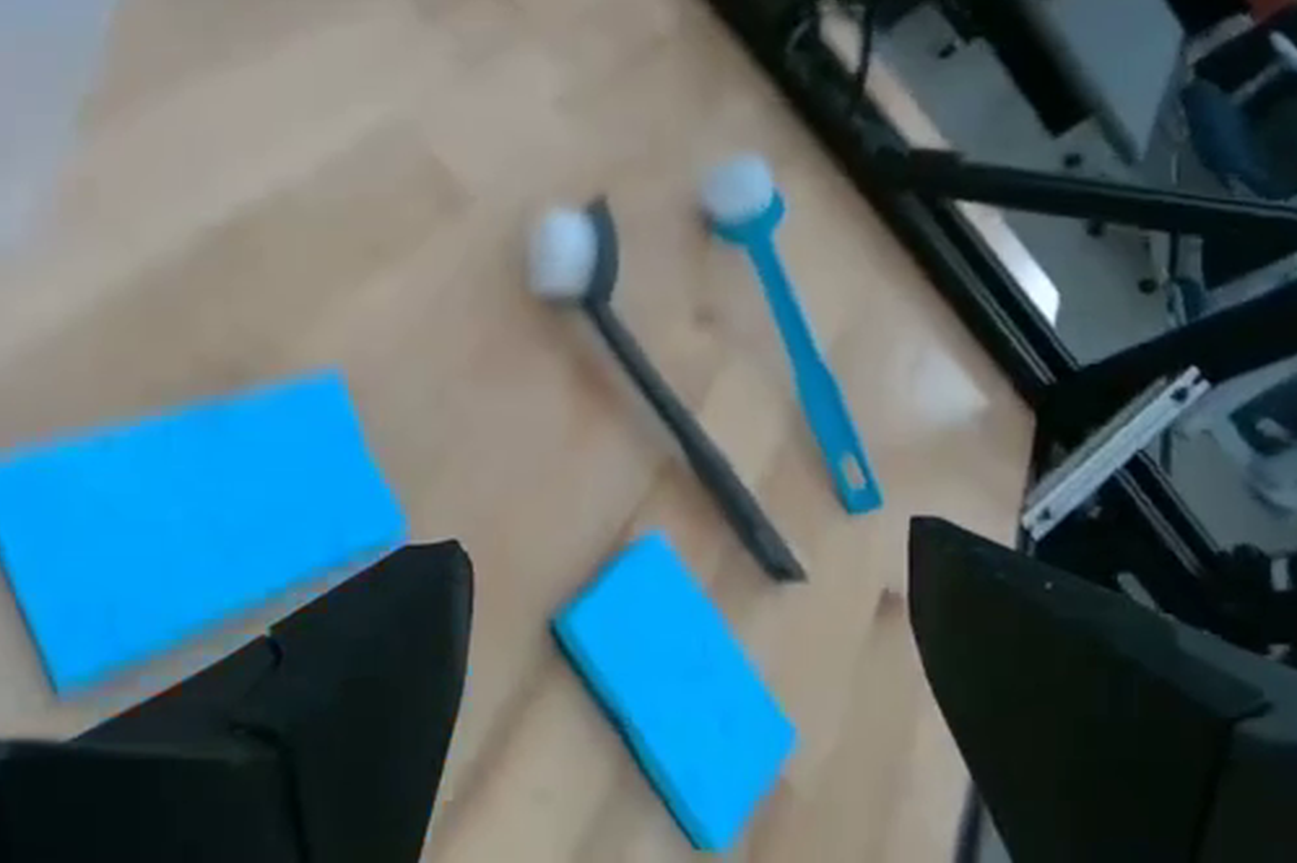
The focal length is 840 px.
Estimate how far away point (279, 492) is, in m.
0.255
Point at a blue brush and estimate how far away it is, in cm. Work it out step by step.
Position in the image: (739, 185)
Opposite edges: (725, 164), (872, 508)
Apparent size = sqrt((872 - 725)**2 + (508 - 164)**2) = 374 px
Real size ~ 19.6 cm
Depth = focal length * real size / apparent size = 840 * 19.6 / 374 = 44.0 cm
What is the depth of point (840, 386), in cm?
48.0
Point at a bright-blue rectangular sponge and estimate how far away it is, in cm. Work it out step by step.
Position in the image: (167, 515)
Opposite edges: (152, 418), (233, 612)
Apparent size = sqrt((233 - 152)**2 + (612 - 418)**2) = 210 px
Real size ~ 6.0 cm
Depth = focal length * real size / apparent size = 840 * 6.0 / 210 = 24.0 cm
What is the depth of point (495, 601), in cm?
30.1
